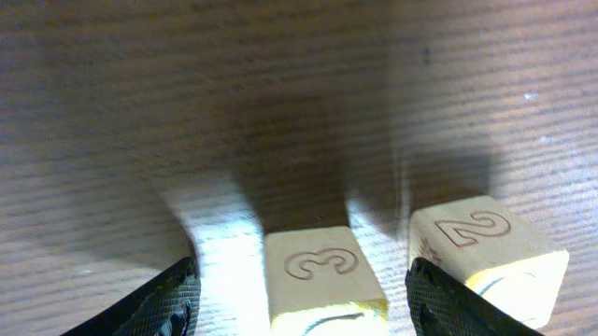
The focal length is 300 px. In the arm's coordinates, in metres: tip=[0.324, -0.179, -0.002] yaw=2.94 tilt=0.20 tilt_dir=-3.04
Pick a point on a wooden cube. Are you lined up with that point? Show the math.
Wooden cube: at (470, 236)
Going straight down, the gripper lands at: (294, 259)
Gap right in the picture ≈ 0.048 m
Gap up in the picture ≈ 0.016 m
Picture right, in the arm's axes = (cos(yaw), sin(yaw)) = (cos(2.94), sin(2.94)) = (-0.980, 0.200)
Picture up, in the arm's axes = (-sin(yaw), cos(yaw)) = (-0.200, -0.980)
Move = gap right · picture right + gap up · picture up = 0.048 · (-0.980, 0.200) + 0.016 · (-0.200, -0.980) = (-0.050, -0.006) m
Target = tip + move = (0.324, -0.179) + (-0.050, -0.006) = (0.274, -0.185) m
Distance to move = √((-0.050)² + (-0.006)²) = 0.050 m
Lined up (within 0.02 m)? 0.050 ≥ 0.02, so no
